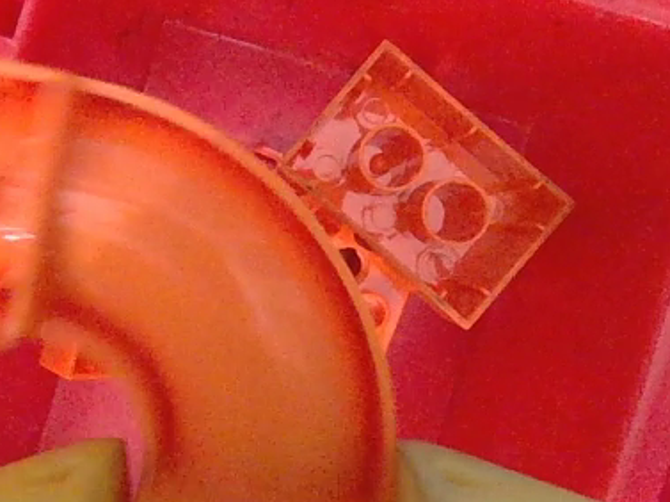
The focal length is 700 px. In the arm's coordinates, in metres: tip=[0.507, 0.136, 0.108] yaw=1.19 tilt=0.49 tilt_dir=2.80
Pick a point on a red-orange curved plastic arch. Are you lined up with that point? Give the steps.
Red-orange curved plastic arch: at (201, 278)
Where the gripper would land: (260, 474)
Gap right in the picture ~ -0.007 m
Gap up in the picture ~ 0.027 m
Picture right, in the arm's axes = (cos(yaw), sin(yaw)) = (cos(1.19), sin(1.19)) = (0.372, 0.928)
Picture up, in the arm's axes = (-sin(yaw), cos(yaw)) = (-0.928, 0.372)
Move = gap right * picture right + gap up * picture up = -0.007 * (0.372, 0.928) + 0.027 * (-0.928, 0.372) = (-0.028, 0.004) m
New position = tip + move = (0.507, 0.136) + (-0.028, 0.004) = (0.479, 0.140) m
Length of the move = sqrt((-0.028)**2 + 0.004**2) = 0.028 m
Lined up (within 0.02 m)? 0.028 >= 0.02, so no
